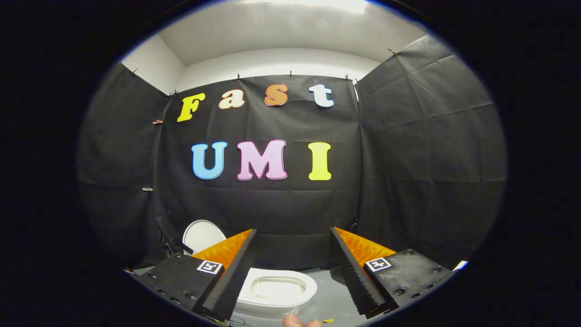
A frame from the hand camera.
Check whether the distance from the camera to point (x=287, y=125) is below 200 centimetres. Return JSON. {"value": true}
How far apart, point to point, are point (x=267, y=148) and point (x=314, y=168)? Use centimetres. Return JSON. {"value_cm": 37.5}
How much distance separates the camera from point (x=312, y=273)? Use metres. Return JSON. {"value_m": 1.011}
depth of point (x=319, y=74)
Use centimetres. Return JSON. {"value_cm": 110.6}
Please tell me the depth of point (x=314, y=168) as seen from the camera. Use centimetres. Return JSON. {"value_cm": 103.6}
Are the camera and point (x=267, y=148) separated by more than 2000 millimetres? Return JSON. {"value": false}
